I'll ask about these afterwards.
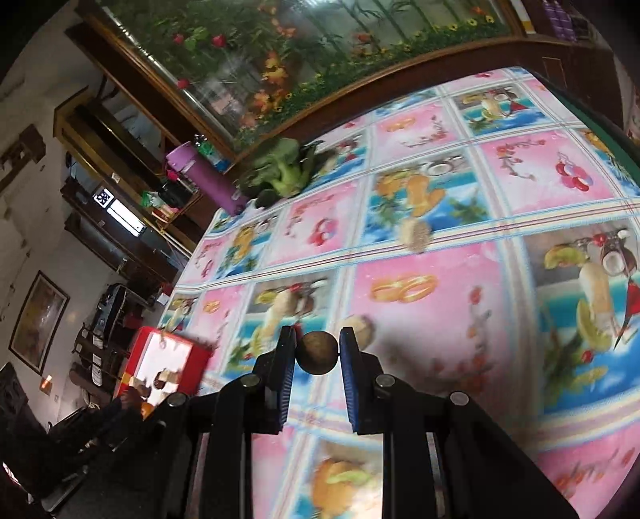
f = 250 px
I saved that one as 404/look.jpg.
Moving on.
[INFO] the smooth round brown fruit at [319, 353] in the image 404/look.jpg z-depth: 111 mm
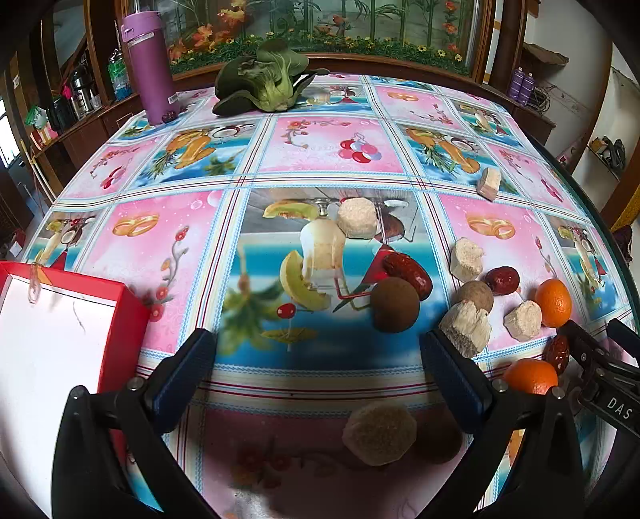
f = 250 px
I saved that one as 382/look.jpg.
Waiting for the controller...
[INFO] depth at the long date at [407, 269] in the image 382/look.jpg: 118 mm
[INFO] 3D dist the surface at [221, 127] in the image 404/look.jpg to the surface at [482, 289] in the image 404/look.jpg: 1579 mm
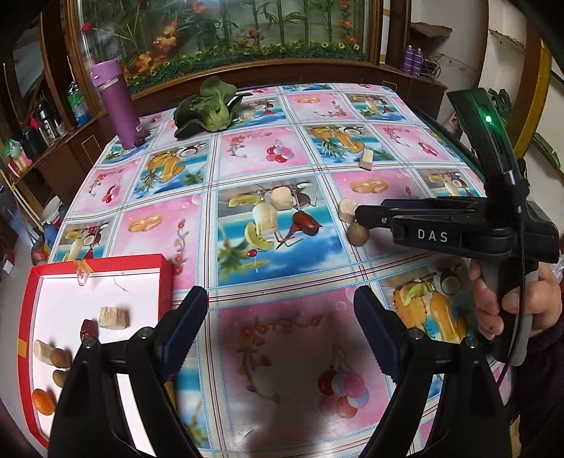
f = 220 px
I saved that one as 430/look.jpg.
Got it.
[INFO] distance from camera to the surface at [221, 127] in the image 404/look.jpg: 1248 mm
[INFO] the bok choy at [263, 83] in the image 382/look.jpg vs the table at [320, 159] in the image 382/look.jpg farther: the bok choy
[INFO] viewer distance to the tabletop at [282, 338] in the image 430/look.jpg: 155 mm
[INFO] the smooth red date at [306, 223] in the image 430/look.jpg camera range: 211 mm
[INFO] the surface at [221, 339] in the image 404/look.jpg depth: 285 mm
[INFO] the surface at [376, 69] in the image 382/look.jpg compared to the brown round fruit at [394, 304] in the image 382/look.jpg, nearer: the brown round fruit at [394, 304] in the image 382/look.jpg
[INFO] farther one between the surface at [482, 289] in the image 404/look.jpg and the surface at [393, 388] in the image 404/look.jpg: the surface at [482, 289] in the image 404/look.jpg
